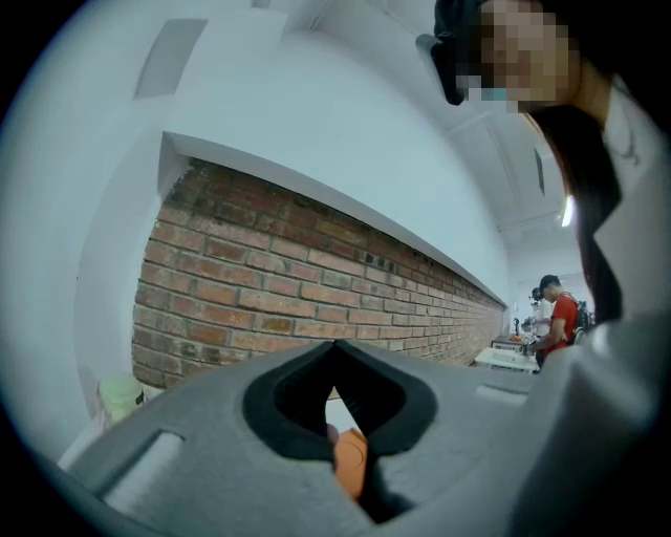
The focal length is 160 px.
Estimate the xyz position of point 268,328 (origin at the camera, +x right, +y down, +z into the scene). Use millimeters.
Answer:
(-198, 184, 430)

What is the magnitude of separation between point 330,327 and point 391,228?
0.43 meters

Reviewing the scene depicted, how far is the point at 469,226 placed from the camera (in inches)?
40.19

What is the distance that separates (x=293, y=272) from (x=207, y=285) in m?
0.25

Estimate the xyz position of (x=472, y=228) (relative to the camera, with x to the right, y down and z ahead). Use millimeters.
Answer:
(1148, -327, 1069)

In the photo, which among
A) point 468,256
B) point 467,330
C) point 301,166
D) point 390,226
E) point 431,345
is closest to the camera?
point 301,166

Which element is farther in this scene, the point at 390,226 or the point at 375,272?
the point at 375,272

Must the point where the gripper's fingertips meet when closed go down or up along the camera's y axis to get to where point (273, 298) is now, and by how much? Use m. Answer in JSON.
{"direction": "down", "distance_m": 0.041}

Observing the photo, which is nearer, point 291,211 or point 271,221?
point 271,221

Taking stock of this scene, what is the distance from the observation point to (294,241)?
1.629 ft

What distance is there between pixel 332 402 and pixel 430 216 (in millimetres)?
887

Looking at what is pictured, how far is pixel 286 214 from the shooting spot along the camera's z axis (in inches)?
19.36

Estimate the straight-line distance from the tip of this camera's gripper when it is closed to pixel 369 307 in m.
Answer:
0.54

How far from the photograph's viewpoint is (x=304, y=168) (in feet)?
1.23

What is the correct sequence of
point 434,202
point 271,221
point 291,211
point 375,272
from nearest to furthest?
point 271,221 < point 291,211 < point 375,272 < point 434,202

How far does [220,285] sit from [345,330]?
1.423 feet

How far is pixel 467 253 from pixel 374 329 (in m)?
0.87

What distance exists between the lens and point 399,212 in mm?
549

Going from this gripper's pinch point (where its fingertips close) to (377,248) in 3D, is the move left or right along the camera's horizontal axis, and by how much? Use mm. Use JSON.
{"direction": "right", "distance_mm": 176}

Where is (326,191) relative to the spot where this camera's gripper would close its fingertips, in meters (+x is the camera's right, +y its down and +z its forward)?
(-0.034, -0.271, 0.320)

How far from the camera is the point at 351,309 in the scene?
576 mm

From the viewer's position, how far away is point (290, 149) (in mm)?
360

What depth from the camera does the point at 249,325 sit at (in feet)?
1.33

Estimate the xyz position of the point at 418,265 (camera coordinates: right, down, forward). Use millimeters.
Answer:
(459, -5, 816)

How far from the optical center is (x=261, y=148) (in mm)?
321

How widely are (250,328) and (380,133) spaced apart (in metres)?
0.90

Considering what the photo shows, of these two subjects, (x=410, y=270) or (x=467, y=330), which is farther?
(x=467, y=330)
